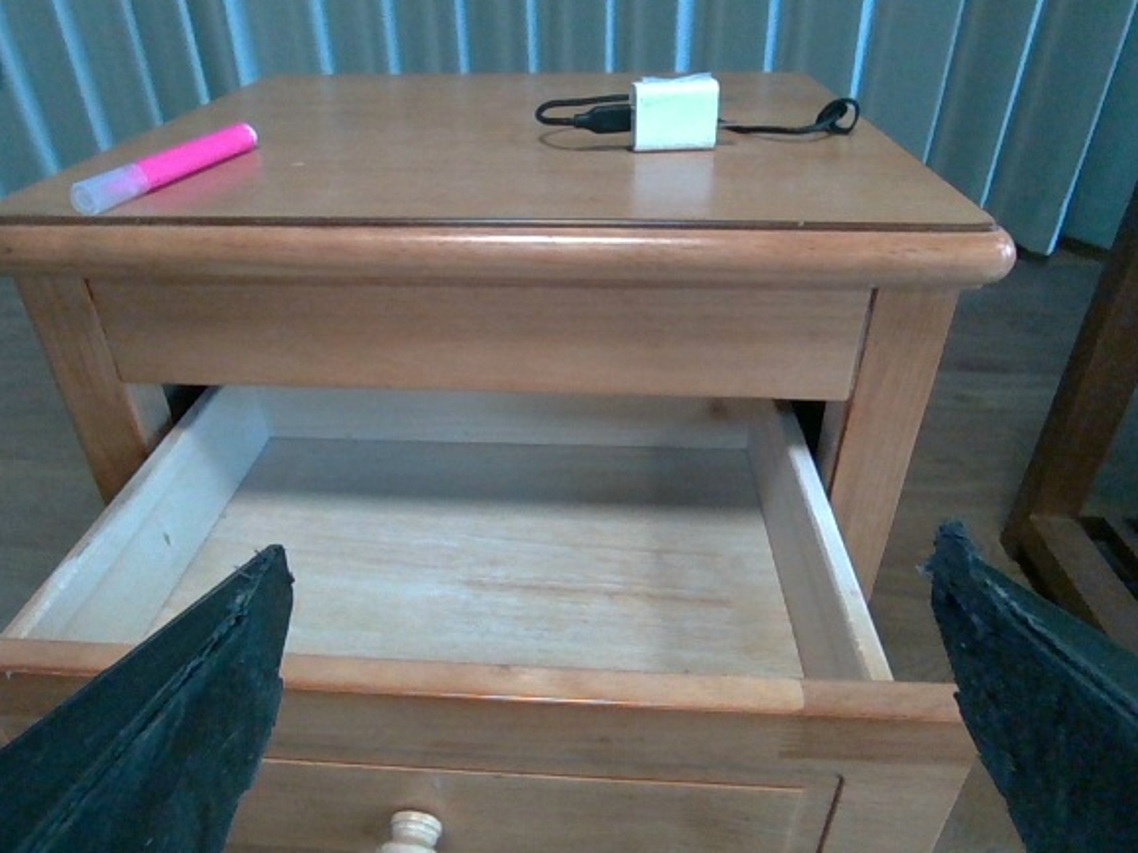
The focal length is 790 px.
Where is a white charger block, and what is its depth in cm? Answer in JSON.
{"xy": [675, 111], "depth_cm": 44.4}
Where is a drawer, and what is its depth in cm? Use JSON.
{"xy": [578, 612], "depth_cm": 42.0}
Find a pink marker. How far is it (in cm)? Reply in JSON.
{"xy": [93, 195], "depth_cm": 37.4}
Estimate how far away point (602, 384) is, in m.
0.39
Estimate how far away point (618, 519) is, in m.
0.48
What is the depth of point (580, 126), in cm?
46.7
